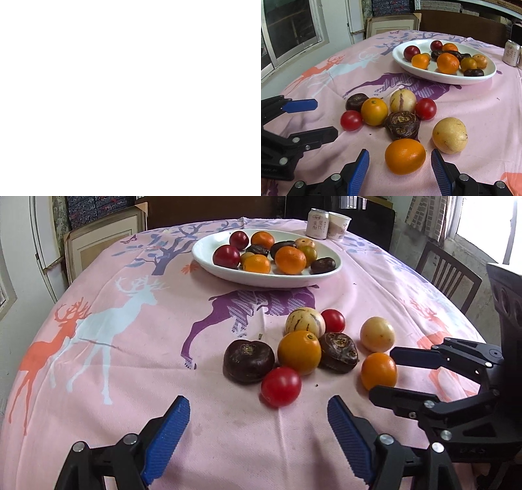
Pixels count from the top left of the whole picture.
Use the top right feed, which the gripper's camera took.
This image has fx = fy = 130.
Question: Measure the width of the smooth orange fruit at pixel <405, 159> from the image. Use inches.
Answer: 1.6 inches

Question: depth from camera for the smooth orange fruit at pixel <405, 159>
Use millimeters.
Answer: 114 millimeters

